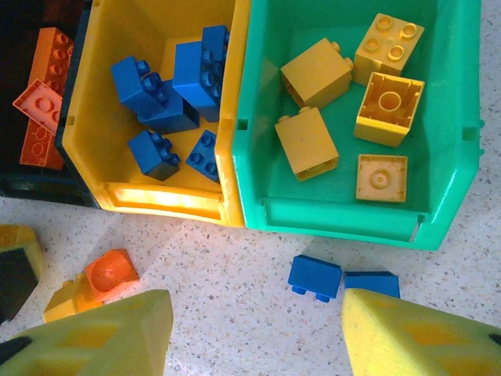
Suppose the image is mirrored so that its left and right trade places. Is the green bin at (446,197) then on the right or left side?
left
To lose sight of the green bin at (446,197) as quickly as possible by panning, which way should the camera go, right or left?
left
